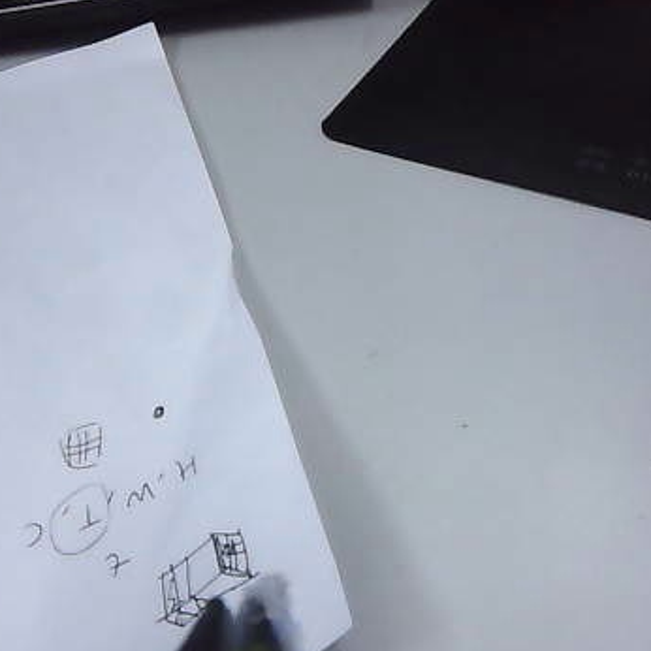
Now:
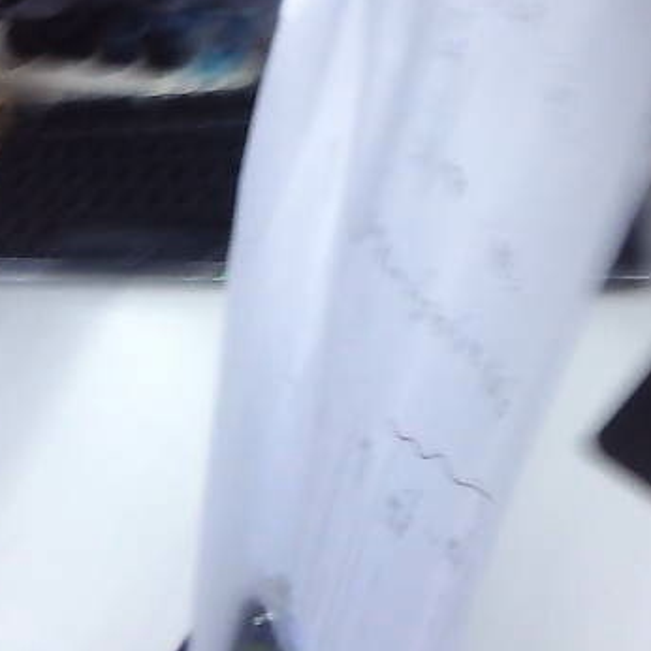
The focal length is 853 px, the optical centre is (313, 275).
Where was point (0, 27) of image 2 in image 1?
out of view
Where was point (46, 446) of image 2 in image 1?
out of view
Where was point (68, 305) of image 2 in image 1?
out of view
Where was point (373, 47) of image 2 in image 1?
out of view
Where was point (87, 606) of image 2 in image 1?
out of view
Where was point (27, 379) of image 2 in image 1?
out of view
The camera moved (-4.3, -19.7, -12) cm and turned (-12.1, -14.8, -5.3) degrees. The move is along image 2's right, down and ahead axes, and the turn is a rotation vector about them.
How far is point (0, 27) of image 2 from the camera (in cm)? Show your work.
Same point in image 1: out of view, so can't triangulate
Depth ≈ 59.9 cm
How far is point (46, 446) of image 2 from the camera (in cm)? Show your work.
Same point in image 1: out of view, so can't triangulate
Depth ≈ 49.0 cm
